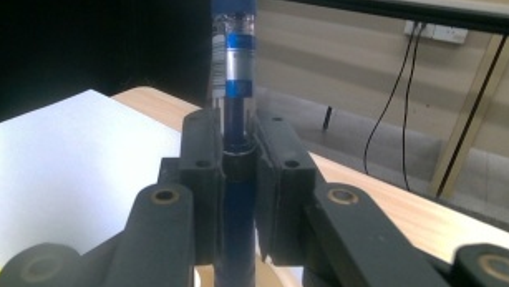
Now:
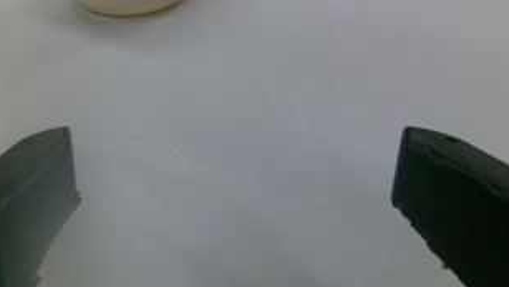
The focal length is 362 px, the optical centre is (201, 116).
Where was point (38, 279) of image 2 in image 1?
out of view
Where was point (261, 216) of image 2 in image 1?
out of view
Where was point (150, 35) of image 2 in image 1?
out of view
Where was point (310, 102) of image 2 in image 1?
out of view
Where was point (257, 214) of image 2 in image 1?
out of view
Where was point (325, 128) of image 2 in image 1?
out of view
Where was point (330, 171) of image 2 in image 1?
out of view
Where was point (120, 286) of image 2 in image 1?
out of view
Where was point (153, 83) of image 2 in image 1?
out of view
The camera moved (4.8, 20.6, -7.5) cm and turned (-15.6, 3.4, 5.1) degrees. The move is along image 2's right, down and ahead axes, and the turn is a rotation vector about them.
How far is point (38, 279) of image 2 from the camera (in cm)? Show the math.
Match in image 1: out of view, so can't triangulate
Estimated depth ≈ 12.7 cm
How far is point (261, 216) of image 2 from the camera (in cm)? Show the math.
Match in image 1: out of view, so can't triangulate
Estimated depth ≈ 14.3 cm
